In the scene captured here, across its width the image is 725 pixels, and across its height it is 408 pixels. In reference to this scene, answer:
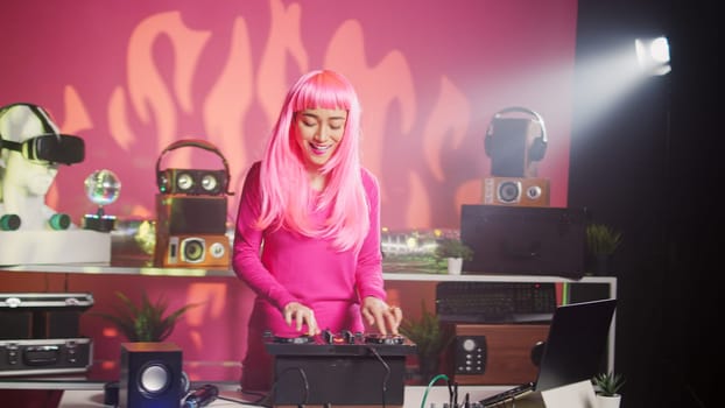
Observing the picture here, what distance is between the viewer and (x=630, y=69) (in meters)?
4.68

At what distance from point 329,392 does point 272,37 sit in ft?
8.16

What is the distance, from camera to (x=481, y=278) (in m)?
4.18

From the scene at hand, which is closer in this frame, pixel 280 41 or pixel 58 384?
pixel 58 384

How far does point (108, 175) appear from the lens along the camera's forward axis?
4.14 m

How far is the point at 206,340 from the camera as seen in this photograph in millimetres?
4598

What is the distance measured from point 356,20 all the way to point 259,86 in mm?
593

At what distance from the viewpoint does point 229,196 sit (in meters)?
4.57

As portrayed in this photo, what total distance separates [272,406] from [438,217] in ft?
7.70

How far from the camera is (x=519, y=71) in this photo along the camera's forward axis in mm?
4863

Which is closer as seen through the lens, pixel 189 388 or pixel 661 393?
pixel 189 388

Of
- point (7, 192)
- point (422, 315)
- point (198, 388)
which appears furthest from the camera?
point (422, 315)

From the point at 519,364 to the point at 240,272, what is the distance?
1.72 metres

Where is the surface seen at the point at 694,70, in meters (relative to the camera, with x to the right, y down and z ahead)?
(1.52, -0.61, 4.30)

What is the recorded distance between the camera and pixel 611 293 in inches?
172

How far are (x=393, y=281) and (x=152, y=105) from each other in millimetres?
1470

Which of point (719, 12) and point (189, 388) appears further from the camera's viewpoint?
point (719, 12)

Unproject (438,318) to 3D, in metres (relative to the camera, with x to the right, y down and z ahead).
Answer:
(0.35, 0.53, 4.30)

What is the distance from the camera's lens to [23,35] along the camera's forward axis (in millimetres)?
4430

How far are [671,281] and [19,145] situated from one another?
9.74ft

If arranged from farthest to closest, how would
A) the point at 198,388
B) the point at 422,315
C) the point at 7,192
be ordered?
the point at 422,315 → the point at 7,192 → the point at 198,388

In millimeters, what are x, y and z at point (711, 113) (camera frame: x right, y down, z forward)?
(1556, -403, 4191)

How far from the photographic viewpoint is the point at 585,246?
4.30 meters
